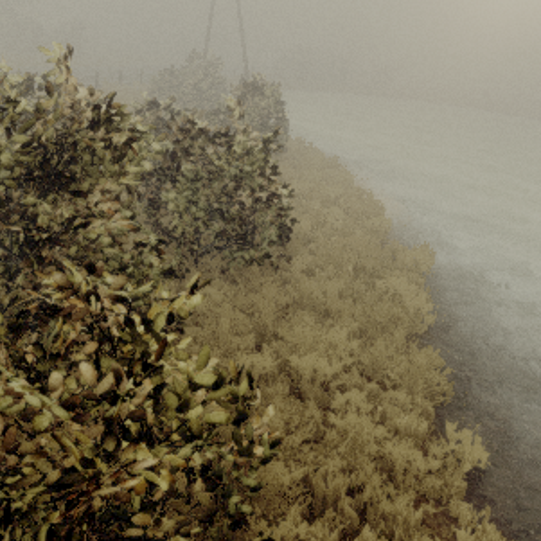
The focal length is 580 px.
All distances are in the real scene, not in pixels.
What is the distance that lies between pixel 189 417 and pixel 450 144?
32689 millimetres

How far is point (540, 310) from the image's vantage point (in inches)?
458

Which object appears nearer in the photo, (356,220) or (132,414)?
(132,414)

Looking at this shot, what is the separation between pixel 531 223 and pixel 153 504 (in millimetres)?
16727

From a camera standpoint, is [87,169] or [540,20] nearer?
[87,169]

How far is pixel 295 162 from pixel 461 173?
351 inches

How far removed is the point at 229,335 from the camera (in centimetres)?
769

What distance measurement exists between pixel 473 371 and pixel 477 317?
207 cm

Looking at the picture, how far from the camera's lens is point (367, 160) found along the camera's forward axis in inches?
928

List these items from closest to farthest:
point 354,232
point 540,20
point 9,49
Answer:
point 354,232 → point 9,49 → point 540,20

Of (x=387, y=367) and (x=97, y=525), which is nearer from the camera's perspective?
(x=97, y=525)

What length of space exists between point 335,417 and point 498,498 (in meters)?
1.89

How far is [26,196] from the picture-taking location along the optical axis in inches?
219

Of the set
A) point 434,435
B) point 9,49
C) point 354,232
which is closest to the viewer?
point 434,435

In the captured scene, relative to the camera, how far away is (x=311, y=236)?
1278 centimetres

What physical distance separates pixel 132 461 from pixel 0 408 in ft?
3.09

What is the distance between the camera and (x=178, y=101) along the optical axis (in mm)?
27250

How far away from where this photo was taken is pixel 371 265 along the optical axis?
10856 mm

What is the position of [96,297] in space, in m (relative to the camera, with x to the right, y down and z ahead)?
(-0.95, 0.13, 3.10)

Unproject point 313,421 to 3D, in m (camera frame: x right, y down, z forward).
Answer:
(0.44, 1.57, 6.48)

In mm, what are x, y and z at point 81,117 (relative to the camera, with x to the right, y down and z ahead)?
(-2000, -1629, 5804)
